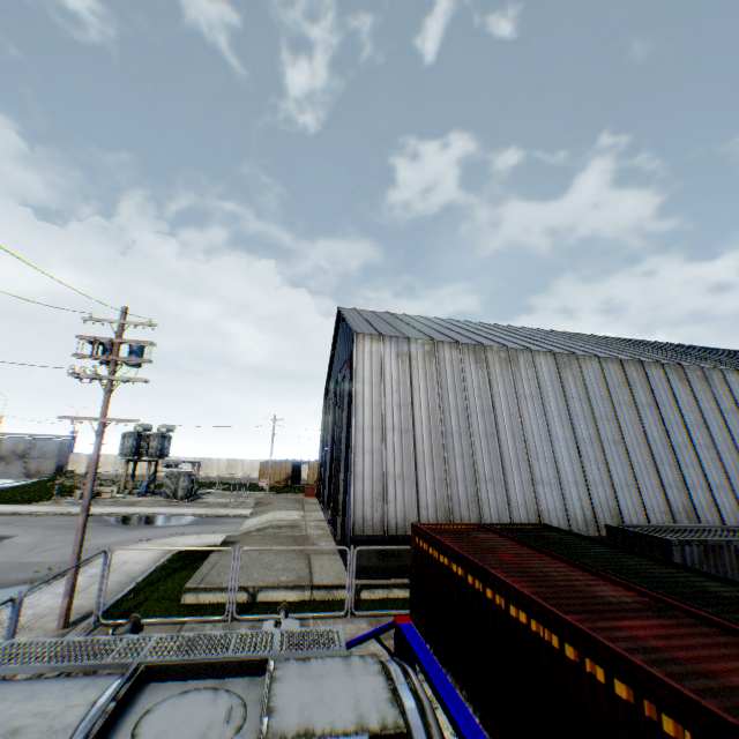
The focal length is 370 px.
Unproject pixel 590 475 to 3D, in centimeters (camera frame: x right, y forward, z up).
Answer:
(1097, 1833, -524)

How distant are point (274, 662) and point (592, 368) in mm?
22303

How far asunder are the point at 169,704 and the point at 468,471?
15.1 m

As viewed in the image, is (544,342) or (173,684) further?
(544,342)

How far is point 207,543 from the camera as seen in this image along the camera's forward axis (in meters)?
20.9

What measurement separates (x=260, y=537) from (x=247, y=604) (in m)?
8.07

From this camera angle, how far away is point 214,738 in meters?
3.24

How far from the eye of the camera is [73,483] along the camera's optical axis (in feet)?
147

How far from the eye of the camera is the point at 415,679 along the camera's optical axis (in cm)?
398

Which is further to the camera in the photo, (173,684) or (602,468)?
(602,468)

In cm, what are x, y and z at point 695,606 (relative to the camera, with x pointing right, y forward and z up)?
(551, 624, -401)

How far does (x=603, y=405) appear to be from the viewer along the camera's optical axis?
2030 centimetres

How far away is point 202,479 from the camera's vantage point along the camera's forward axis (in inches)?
2245

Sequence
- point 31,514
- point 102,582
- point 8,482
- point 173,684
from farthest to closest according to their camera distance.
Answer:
point 8,482 → point 31,514 → point 102,582 → point 173,684

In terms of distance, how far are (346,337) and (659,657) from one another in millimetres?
22481

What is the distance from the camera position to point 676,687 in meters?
3.95

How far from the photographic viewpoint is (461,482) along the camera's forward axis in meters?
16.9

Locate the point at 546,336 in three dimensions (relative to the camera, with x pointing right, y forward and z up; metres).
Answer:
(13.75, 28.67, 2.55)

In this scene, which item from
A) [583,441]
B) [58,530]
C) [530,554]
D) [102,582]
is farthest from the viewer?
[58,530]

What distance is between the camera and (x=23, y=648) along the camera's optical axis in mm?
4238

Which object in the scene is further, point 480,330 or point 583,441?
point 480,330

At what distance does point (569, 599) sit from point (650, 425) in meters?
18.2

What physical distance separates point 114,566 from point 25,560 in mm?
4858
